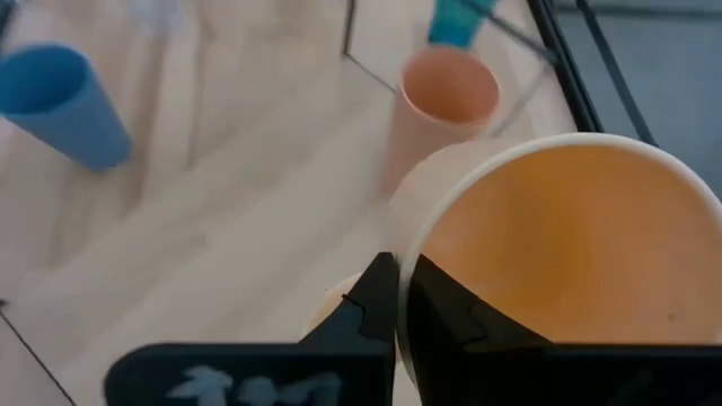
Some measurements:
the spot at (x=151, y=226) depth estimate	32 centimeters
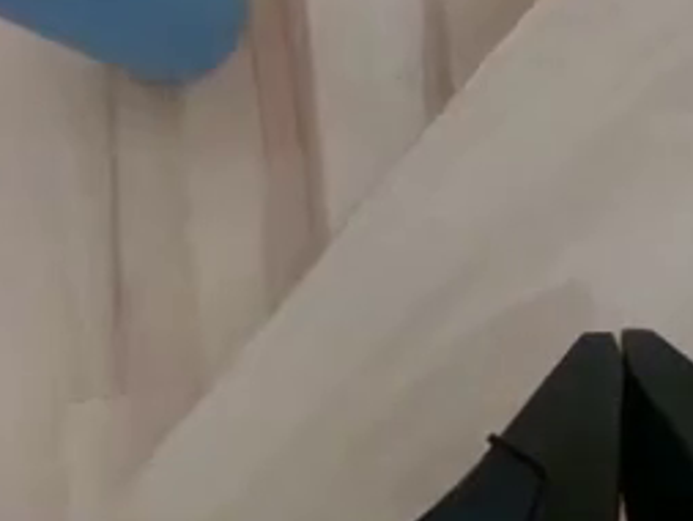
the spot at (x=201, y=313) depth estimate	31 centimeters
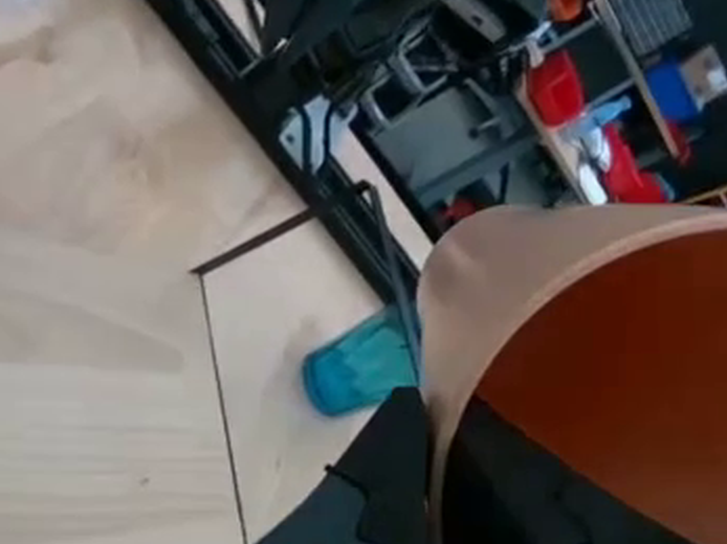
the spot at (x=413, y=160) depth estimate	314 centimeters
